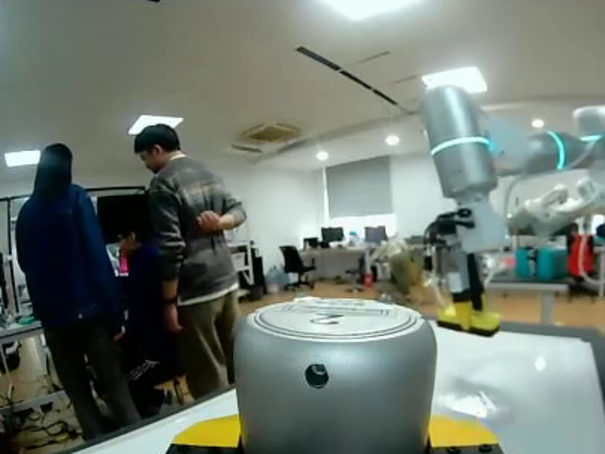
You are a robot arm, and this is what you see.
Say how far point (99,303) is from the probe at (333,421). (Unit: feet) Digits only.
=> 4.4
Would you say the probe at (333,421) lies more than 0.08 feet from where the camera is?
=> yes
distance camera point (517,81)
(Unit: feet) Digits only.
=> 8.5
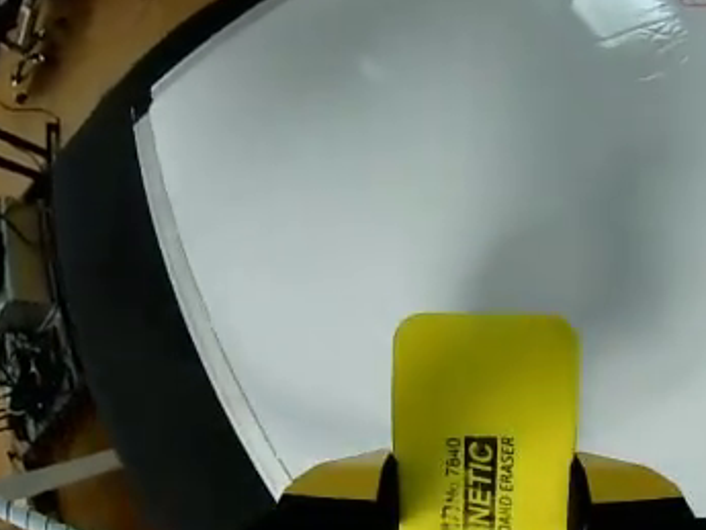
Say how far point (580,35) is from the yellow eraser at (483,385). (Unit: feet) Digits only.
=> 0.7
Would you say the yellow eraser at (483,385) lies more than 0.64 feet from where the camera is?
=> no
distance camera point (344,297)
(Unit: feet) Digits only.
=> 0.7
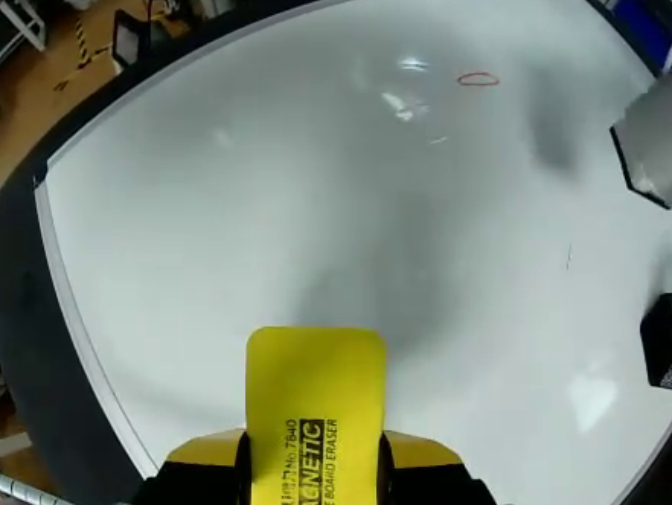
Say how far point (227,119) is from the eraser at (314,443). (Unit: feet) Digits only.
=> 0.7
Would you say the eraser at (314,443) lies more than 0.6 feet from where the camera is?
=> no
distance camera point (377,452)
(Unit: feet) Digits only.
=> 0.3
